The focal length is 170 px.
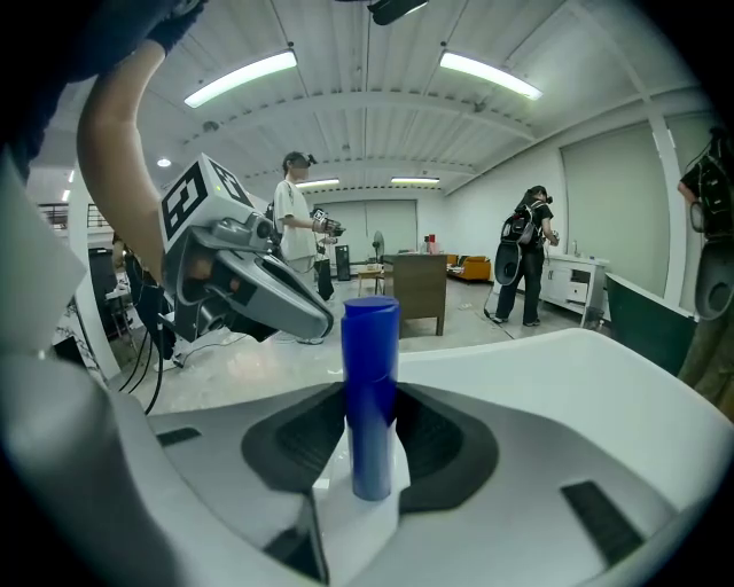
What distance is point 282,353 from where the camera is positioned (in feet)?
4.775

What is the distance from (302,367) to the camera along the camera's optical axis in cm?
127.4

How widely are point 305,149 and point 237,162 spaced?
1.479 meters

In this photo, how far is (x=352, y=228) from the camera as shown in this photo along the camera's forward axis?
17.322ft

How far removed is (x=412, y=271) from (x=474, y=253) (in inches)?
163.62

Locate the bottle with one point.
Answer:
(371, 343)

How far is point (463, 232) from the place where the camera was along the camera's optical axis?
15.872ft

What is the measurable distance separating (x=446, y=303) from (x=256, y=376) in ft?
8.667

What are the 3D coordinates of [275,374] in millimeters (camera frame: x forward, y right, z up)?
(1173, -724, -595)

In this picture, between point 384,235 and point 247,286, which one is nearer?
point 247,286

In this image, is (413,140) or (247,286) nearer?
(247,286)

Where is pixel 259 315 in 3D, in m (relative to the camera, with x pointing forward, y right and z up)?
(0.121, -0.086, -0.015)

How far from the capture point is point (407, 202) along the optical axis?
16.488 ft

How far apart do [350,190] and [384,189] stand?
1.062 meters

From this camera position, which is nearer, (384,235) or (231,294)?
(231,294)

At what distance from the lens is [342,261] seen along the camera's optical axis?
17.342ft

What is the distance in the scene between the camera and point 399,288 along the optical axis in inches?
58.44

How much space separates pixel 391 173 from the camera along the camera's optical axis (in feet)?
13.228
